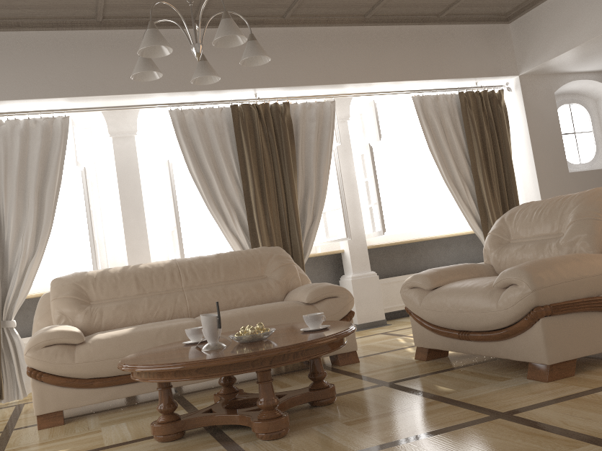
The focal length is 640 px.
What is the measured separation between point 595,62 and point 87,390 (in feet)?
18.7

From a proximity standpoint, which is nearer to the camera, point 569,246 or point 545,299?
point 545,299

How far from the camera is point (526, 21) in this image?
20.9ft

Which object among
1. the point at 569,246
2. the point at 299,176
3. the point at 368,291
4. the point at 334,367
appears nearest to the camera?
the point at 569,246

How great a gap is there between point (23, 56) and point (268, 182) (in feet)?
7.32

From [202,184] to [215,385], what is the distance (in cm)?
191

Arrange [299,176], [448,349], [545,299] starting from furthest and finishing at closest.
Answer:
[299,176]
[448,349]
[545,299]

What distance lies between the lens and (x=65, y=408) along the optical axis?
3.73 m

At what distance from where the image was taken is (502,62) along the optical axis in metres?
6.53

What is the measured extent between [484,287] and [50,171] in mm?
3523

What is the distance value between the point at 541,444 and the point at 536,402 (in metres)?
0.56

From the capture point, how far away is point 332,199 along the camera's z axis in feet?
22.0

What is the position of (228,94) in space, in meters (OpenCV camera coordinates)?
(-0.64, -1.17, 5.66)

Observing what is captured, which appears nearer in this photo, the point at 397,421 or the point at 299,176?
the point at 397,421

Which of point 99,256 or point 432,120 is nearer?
point 99,256

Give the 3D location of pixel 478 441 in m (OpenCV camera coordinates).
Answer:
(0.63, 0.77, 2.31)

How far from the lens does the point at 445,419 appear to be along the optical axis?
8.70 ft

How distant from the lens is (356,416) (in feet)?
9.59

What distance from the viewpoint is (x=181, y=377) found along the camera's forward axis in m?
2.67

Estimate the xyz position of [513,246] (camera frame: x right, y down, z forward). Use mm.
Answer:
(1307, 130, 3956)

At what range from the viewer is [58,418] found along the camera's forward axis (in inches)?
146

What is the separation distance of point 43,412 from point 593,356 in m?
3.09

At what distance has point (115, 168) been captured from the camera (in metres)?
5.65
